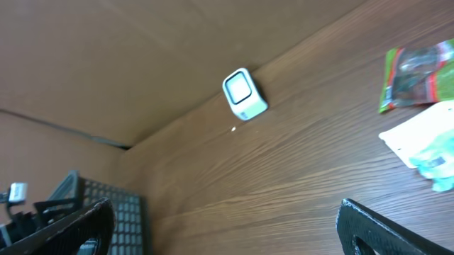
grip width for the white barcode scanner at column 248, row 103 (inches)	4
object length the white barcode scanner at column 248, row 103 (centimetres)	14
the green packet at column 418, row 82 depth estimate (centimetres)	40
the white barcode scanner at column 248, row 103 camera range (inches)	25
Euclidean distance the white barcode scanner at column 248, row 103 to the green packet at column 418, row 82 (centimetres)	37
